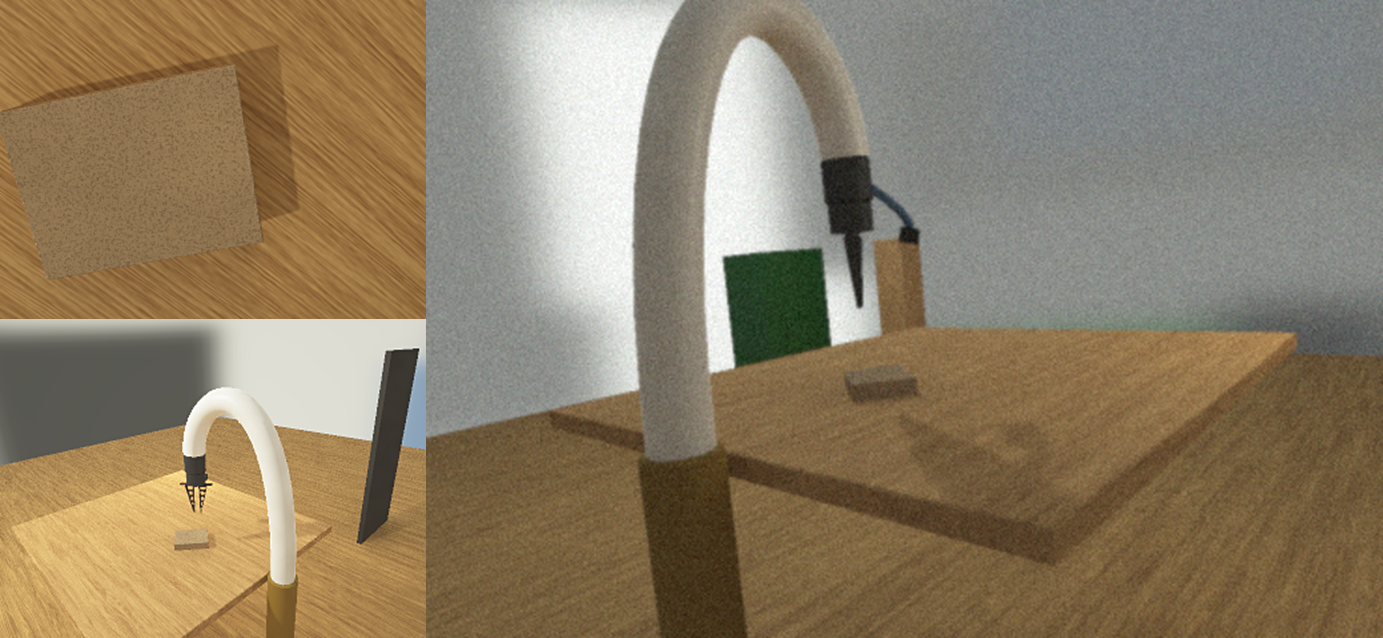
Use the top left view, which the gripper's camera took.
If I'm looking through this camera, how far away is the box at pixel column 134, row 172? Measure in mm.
about 200mm

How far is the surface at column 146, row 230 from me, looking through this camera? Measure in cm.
about 20.9cm

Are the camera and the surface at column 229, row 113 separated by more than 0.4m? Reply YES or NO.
NO

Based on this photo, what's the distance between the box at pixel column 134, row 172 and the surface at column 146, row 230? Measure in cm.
about 3.3cm

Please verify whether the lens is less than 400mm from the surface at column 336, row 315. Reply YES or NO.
YES

